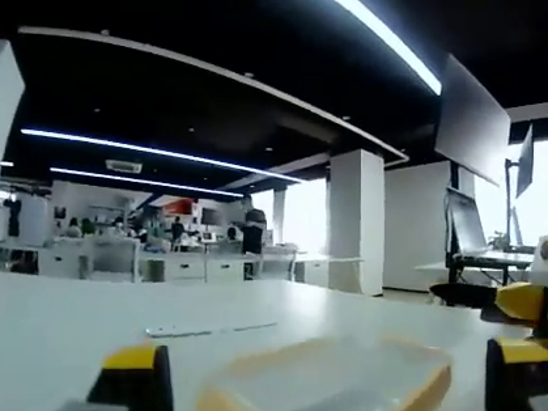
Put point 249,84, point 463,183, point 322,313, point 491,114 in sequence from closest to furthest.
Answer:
point 322,313, point 491,114, point 249,84, point 463,183

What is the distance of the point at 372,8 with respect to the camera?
161.7 cm

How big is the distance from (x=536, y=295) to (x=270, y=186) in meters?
6.559

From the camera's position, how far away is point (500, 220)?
3.276 metres

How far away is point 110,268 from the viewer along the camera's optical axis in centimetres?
190.7

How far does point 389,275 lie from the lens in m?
4.661

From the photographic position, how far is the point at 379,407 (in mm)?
223

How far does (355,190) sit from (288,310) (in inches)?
160.56

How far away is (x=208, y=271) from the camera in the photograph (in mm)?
2518

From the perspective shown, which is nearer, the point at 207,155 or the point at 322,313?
the point at 322,313

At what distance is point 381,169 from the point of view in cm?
474.1

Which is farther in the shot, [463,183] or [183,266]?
[463,183]

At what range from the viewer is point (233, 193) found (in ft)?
22.760

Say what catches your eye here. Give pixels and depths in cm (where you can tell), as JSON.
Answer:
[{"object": "white table", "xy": [18, 337]}, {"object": "pale flat strip", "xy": [212, 329], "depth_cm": 50.5}]

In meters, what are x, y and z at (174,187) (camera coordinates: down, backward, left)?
(-0.474, -6.918, 2.624)

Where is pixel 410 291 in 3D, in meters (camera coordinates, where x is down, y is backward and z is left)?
(1.524, -4.283, -2.369)

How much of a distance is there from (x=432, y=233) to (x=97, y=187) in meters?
7.516

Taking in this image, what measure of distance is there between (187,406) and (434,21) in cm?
312.1
